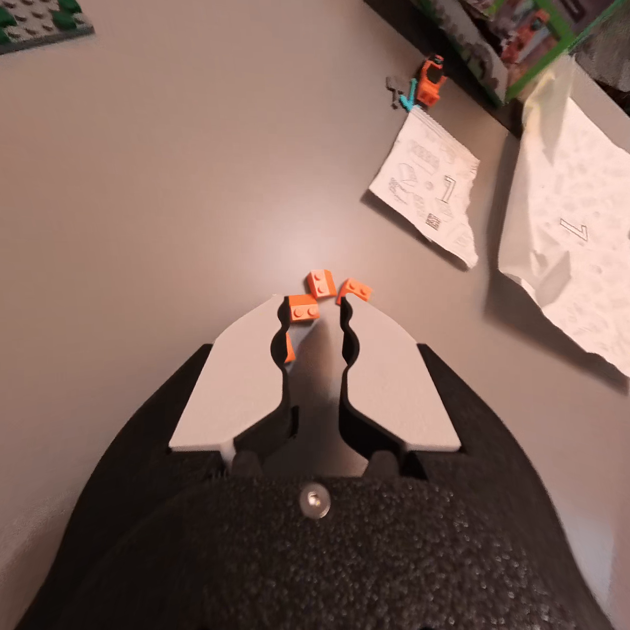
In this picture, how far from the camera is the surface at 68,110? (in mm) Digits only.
139
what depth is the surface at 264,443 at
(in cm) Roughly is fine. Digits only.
7
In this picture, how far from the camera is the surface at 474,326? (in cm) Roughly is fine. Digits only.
20
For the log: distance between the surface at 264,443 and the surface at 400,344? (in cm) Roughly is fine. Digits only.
5
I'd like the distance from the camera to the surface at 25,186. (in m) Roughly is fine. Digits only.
0.13
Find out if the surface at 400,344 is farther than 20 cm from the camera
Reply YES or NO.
NO.
